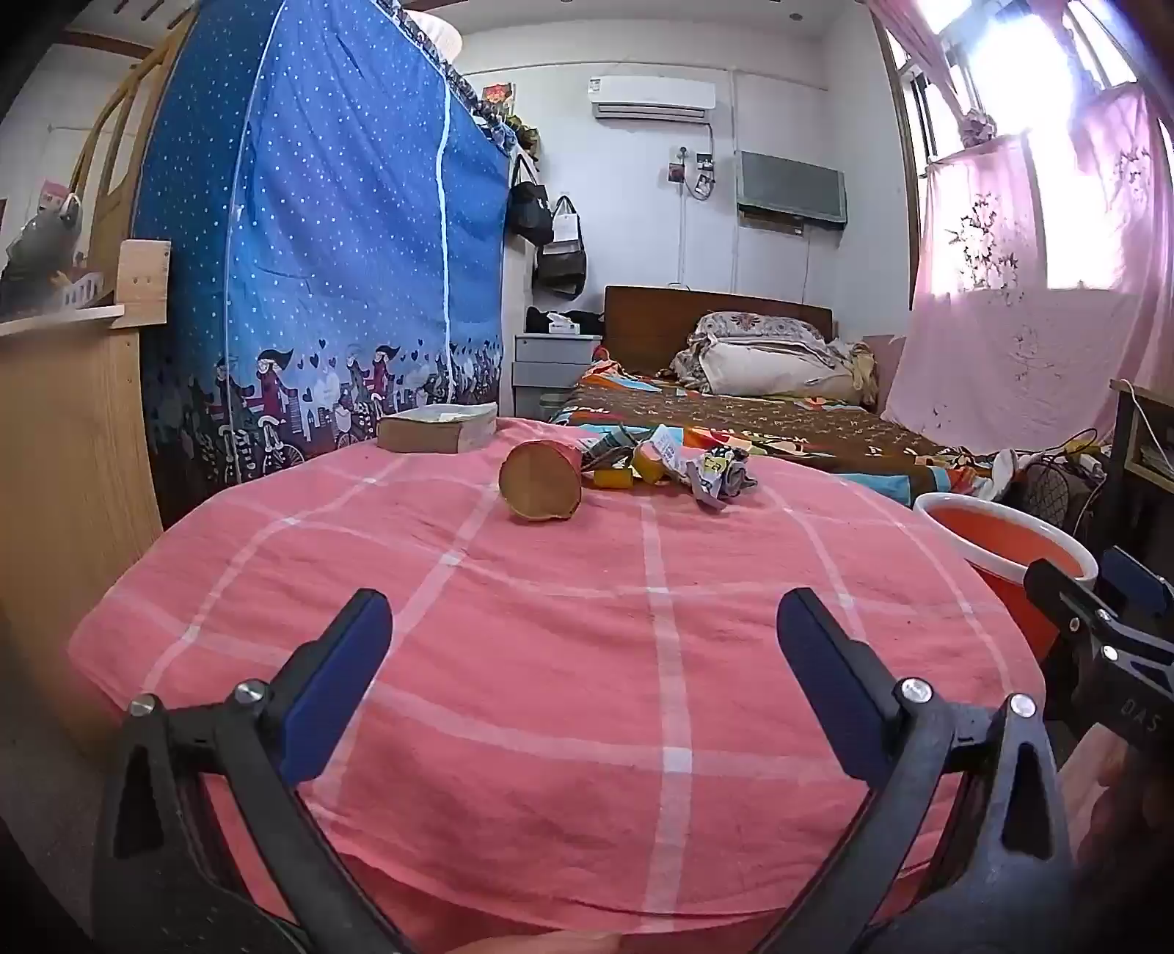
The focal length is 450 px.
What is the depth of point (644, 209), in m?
2.436
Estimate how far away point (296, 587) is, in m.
0.169
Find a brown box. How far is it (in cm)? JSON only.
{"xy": [436, 429], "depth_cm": 40.6}
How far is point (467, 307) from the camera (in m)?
1.438
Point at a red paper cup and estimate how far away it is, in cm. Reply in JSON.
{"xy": [542, 481], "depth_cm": 27.5}
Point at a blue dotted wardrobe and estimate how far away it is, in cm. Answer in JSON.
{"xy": [323, 242], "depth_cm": 70.6}
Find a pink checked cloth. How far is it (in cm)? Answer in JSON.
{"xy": [558, 660], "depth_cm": 16.0}
